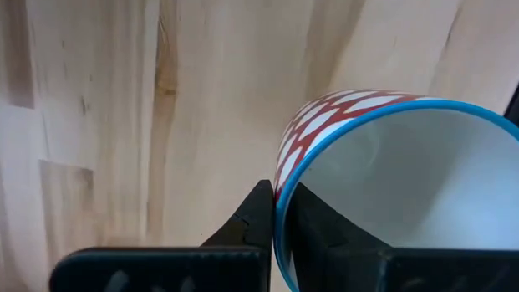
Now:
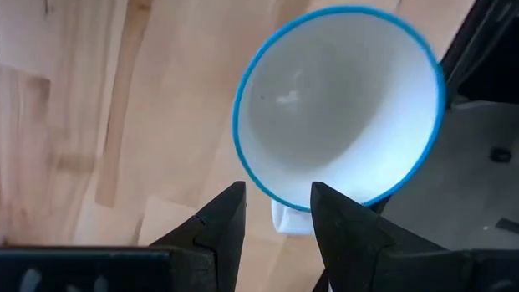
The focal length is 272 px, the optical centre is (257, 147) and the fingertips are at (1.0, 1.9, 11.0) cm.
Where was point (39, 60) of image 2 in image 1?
[82, 153]
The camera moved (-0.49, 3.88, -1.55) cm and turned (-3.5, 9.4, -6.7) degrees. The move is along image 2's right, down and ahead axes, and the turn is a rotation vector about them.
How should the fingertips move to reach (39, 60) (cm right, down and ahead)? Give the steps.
Same point in image 1: (82, 153)
Lens distortion: small
Without the rotation = (82, 153) rotated by (3.5, -9.4, 6.7) degrees = (12, 110)
Parallax in y = 110 − 60 = 50 px
Pixels from centre = 110 − 147 = -37 px
Depth = (focal length × move down − pixels from centre × move ahead) ÷ parallax = (272 × 3.88 − (-37) × (-1.55)) ÷ 50 = (1055.36 − 57.35) ÷ 50 = 998.01 ÷ 50 = 20.0 cm
Right of the camera ≈ -16.3 cm
Down from the camera ≈ -6.5 cm
Offset = (right, down, depth) − fingertips = (-16.3, -6.5, 20.0) − (1.0, 1.9, 11.0) = (-17.3, -8.4, 9.0) cm
Is that point where the fingertips would close? no
